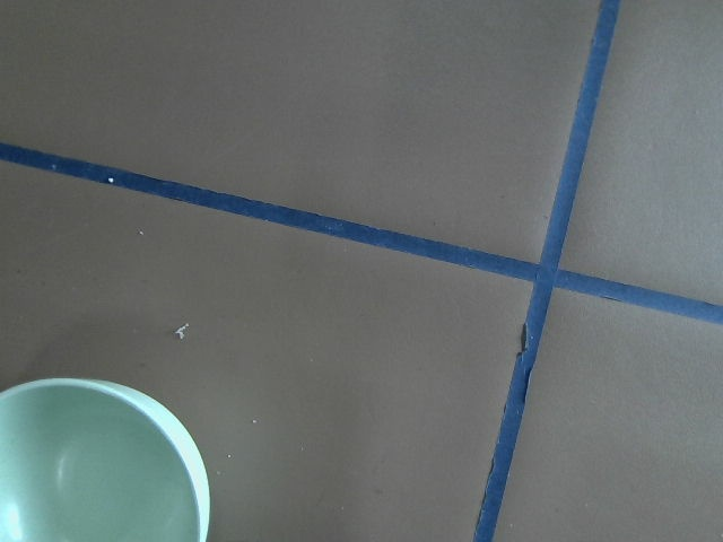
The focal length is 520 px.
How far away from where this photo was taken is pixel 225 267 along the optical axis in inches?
11.56

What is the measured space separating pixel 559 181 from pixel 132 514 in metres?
0.297

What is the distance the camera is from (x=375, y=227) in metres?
0.289

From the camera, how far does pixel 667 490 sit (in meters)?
0.282

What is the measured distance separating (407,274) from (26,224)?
0.220 metres

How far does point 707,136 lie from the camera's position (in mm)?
279

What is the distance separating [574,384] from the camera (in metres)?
0.284

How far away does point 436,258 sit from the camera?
287mm

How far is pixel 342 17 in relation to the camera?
28.9 cm

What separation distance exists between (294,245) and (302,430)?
0.104 meters

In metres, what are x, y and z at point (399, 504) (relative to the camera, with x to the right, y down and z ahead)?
(0.020, 0.130, 0.289)

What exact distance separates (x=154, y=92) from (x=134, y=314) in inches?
4.98

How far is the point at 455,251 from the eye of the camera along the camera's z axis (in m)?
0.287

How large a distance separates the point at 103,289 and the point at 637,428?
30.6cm

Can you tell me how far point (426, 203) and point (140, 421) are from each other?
0.643ft

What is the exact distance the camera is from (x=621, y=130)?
281 mm

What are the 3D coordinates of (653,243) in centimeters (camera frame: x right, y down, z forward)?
(15.6, -1.4, 28.1)

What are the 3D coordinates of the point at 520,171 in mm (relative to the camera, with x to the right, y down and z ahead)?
(86, -54, 284)
